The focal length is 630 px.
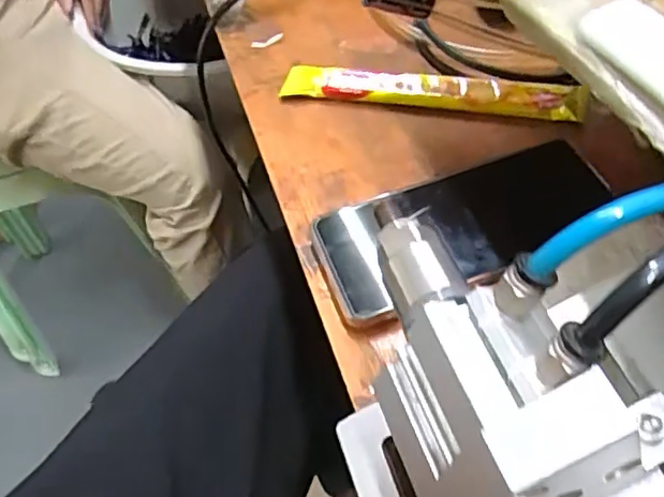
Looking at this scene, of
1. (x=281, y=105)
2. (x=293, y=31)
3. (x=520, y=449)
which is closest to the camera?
(x=520, y=449)

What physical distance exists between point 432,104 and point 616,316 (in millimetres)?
275

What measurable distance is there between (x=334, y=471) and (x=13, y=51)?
0.661 m

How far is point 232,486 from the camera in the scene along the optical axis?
1.431 feet

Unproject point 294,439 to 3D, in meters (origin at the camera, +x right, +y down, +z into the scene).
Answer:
(-0.025, 0.131, 0.437)

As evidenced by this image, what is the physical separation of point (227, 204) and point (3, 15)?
1.111 ft

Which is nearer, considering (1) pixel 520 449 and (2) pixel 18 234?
(1) pixel 520 449

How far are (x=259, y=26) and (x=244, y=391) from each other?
282mm

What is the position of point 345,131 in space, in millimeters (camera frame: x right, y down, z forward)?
(10, -76, 414)

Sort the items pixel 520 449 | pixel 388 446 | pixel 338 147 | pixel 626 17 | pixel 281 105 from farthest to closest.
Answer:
pixel 281 105, pixel 338 147, pixel 388 446, pixel 626 17, pixel 520 449

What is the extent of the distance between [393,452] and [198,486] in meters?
0.228

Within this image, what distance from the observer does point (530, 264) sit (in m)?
0.191

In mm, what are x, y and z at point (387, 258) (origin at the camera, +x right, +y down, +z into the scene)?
(22, 4, 245)

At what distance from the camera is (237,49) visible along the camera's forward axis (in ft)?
1.621

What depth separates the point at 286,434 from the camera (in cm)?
43.7

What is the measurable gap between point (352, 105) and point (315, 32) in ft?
0.269

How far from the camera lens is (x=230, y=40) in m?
0.511

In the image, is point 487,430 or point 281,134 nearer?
point 487,430

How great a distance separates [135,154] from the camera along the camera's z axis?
767mm

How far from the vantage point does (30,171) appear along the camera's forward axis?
903 millimetres

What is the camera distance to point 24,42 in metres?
0.817

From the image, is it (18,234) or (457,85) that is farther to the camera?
(18,234)

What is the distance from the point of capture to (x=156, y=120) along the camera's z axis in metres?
0.851
